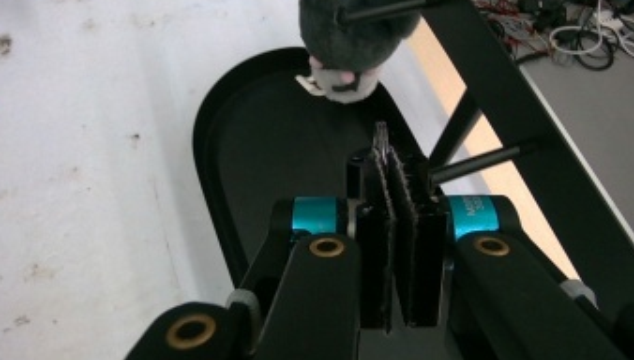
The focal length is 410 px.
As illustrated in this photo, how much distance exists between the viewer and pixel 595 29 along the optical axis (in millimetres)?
1137

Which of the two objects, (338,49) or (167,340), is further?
(338,49)

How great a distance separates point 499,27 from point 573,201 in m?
1.207

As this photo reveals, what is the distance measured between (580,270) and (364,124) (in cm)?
22.3

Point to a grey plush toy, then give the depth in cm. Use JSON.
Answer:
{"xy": [347, 21], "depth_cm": 14.7}

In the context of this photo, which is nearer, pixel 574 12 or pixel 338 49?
pixel 338 49

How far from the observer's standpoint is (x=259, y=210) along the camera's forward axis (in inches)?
12.14

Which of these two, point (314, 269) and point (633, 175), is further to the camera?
point (633, 175)

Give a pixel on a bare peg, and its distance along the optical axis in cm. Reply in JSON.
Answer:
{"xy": [483, 160], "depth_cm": 12.5}

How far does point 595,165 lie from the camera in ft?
3.346

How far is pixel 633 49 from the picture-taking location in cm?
112.8

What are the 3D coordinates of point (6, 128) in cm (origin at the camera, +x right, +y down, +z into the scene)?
(-24.5, -4.1, 33.4)

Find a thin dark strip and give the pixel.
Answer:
[379, 143]

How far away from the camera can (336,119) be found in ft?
1.097

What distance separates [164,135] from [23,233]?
0.387ft

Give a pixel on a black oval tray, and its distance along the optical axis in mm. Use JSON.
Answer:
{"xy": [263, 158], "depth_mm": 323}

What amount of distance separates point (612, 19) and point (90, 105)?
1.399 m

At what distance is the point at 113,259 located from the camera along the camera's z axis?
0.975ft

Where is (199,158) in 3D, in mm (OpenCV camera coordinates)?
(-87, -16, 309)

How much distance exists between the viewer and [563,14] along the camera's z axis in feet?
3.813

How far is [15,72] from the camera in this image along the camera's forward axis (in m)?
0.354
